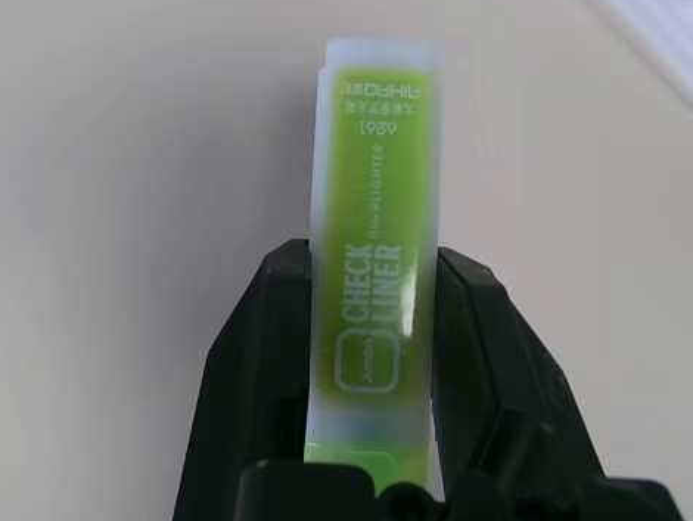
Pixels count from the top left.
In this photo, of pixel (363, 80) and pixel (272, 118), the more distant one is pixel (272, 118).
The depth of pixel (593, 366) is 15 cm.
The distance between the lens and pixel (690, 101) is 16 cm.
